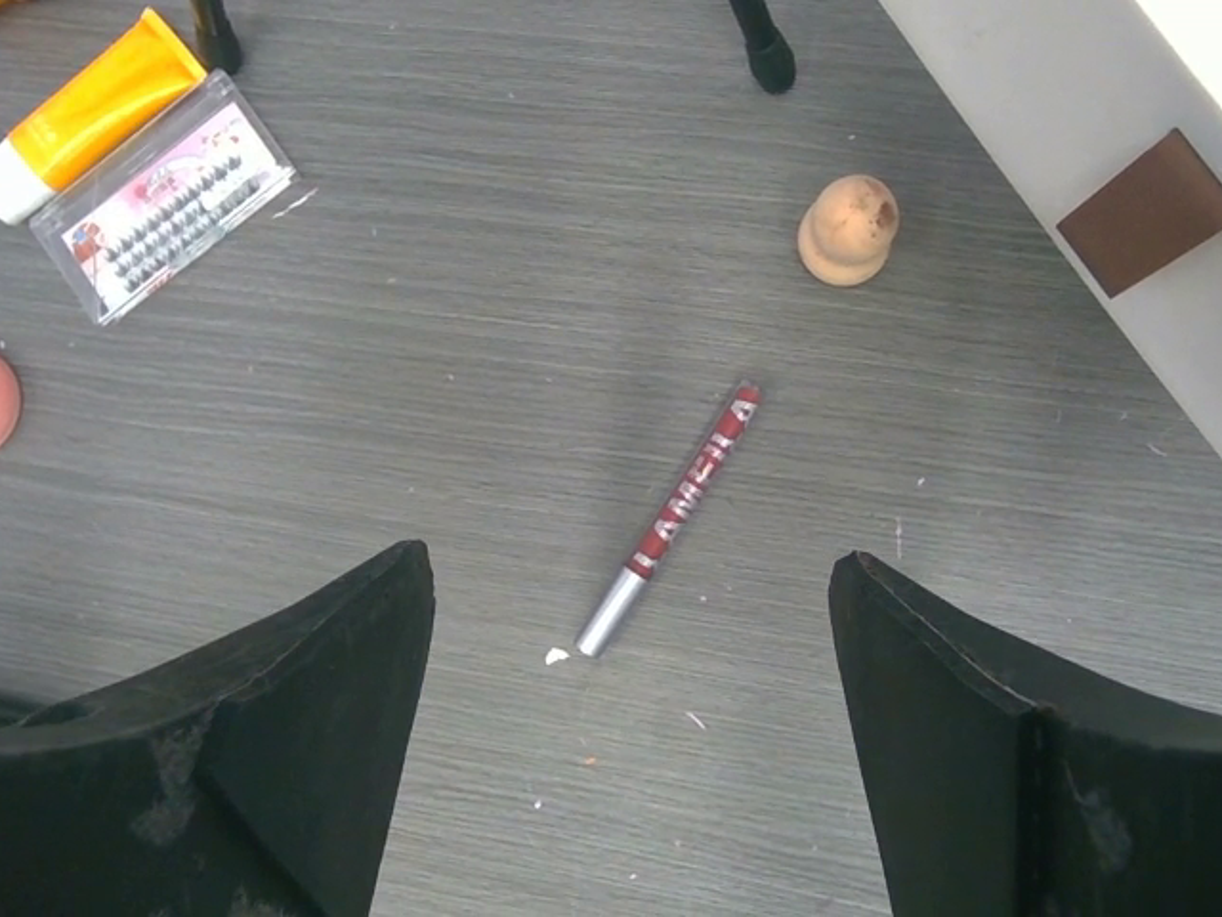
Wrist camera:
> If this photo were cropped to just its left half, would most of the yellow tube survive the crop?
Yes.
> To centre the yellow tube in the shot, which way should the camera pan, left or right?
Left.
